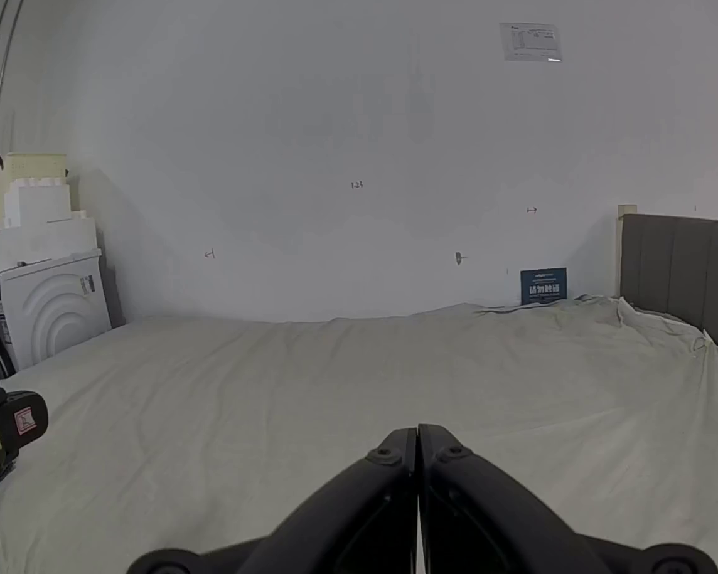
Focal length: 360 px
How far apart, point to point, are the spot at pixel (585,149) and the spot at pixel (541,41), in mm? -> My estimate is 437 millimeters.
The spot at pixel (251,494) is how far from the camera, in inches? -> Somewhere near 17.1 inches.
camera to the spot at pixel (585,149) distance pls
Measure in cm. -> Approximately 101.7 centimeters.
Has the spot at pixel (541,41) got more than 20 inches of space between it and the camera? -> Yep.
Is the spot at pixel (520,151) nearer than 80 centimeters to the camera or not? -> Nope.
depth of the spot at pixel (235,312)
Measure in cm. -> I'd estimate 140.8 centimeters.
